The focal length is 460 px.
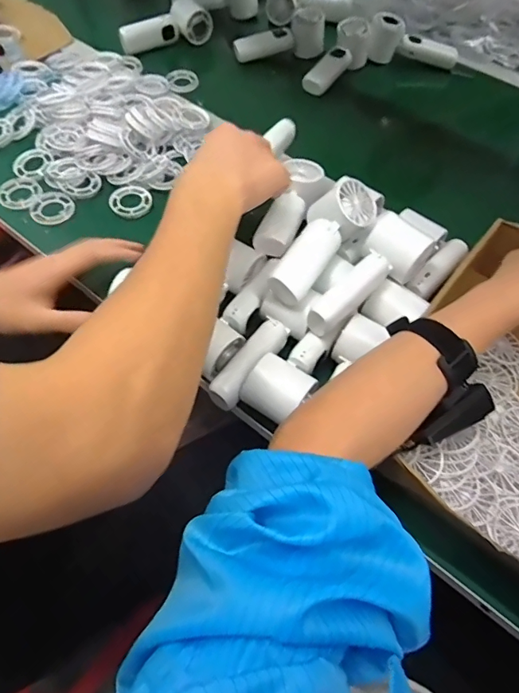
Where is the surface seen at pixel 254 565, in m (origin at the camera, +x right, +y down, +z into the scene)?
(-0.003, 0.109, 0.228)

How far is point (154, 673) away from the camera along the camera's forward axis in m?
0.20

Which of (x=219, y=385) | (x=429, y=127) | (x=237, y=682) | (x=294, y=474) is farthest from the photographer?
(x=429, y=127)

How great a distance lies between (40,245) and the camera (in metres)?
0.55

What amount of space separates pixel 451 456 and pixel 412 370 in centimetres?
10.5

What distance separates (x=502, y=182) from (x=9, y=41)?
0.86 m

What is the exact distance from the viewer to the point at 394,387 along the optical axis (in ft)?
1.16

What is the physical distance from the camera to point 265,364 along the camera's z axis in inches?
16.99

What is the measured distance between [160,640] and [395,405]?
22.5 centimetres

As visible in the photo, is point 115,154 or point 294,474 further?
point 115,154

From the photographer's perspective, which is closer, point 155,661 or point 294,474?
point 155,661

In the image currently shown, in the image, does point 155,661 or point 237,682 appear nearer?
point 237,682

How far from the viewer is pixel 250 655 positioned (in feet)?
0.63

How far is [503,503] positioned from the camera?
15.08 inches

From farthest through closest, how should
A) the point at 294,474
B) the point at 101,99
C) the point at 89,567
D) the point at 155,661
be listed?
the point at 101,99
the point at 89,567
the point at 294,474
the point at 155,661

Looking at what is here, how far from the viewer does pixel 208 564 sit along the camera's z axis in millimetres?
229

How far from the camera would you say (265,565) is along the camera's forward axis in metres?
0.23

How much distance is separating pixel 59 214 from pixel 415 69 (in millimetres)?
662

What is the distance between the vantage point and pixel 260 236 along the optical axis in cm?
49.4

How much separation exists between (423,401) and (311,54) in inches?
28.56

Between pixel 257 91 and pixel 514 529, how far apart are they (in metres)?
0.83

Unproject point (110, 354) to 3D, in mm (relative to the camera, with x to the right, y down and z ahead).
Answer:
(-76, 4, 231)

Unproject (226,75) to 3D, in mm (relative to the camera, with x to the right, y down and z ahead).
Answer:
(-60, -495, 831)
